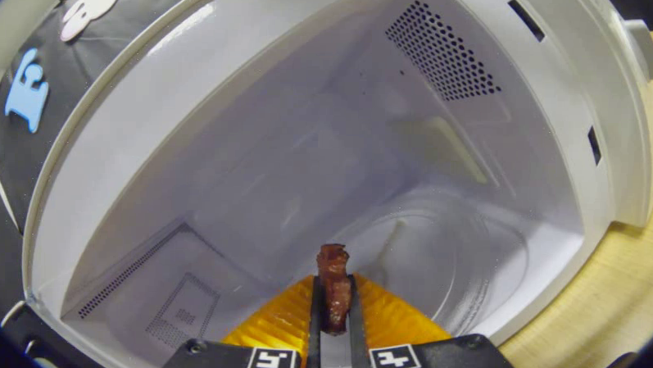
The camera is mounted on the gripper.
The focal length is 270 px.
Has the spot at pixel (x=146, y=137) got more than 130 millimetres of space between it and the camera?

no

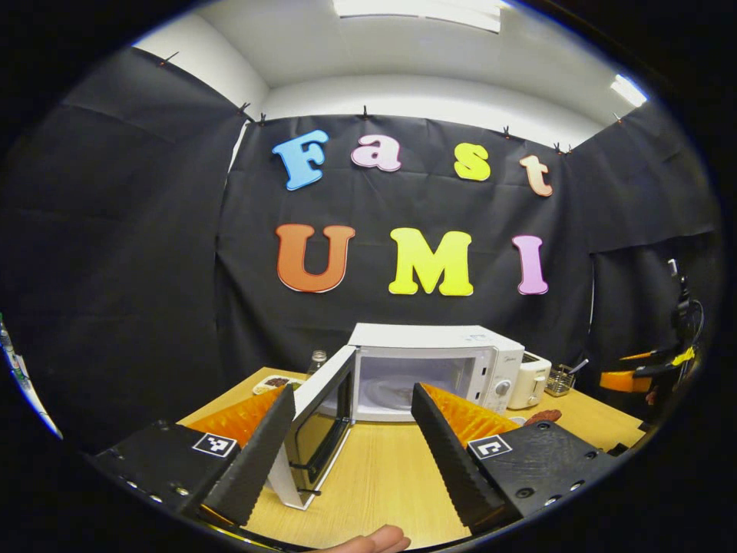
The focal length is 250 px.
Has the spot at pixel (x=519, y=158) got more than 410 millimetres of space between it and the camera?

yes

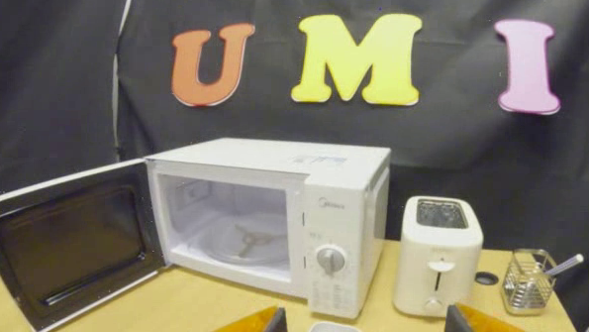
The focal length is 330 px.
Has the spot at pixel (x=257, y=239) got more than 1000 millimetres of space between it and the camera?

no

